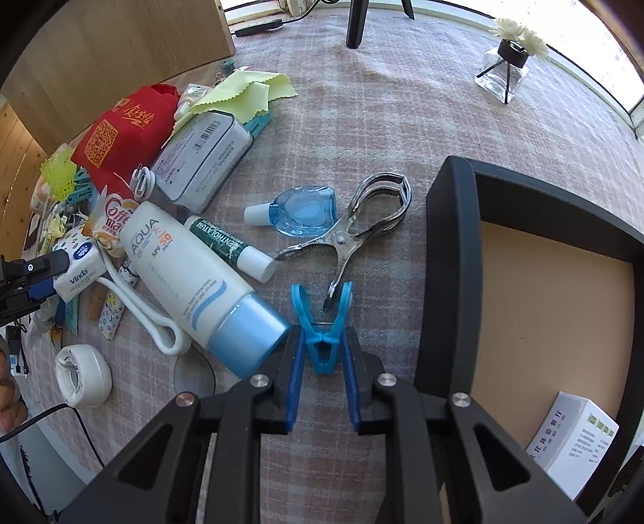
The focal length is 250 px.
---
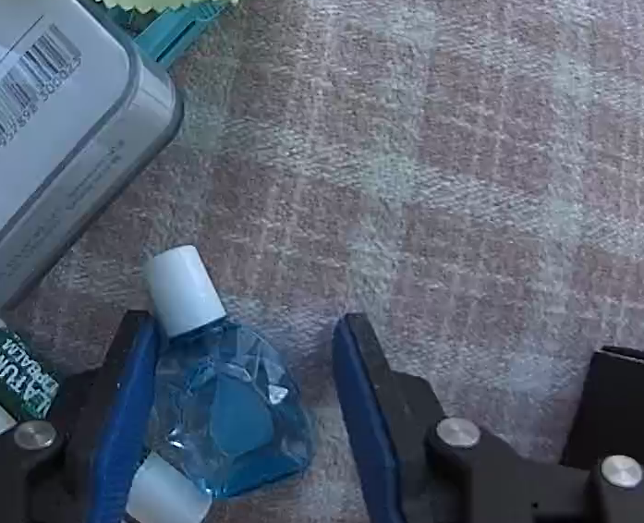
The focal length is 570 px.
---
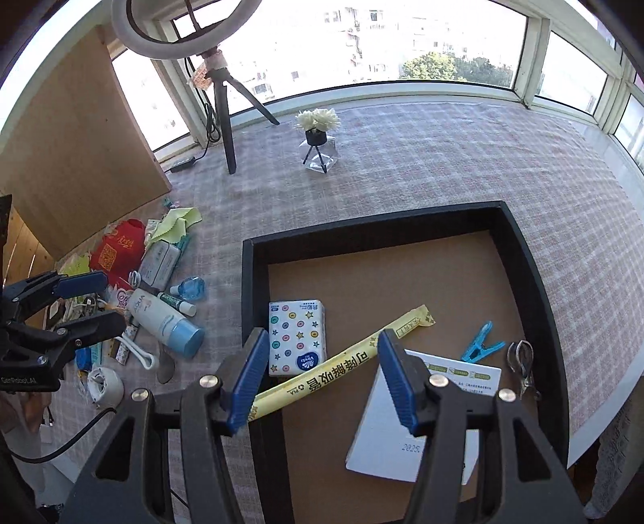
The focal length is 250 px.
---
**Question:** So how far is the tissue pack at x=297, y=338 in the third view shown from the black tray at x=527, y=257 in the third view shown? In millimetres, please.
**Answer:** I get 267mm.

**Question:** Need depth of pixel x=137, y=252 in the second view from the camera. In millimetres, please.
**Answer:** Roughly 126mm.

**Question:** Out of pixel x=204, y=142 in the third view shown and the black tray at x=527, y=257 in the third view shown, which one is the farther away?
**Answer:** Pixel x=204, y=142 in the third view shown.

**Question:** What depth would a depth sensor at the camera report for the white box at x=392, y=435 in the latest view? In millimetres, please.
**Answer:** Roughly 171mm.

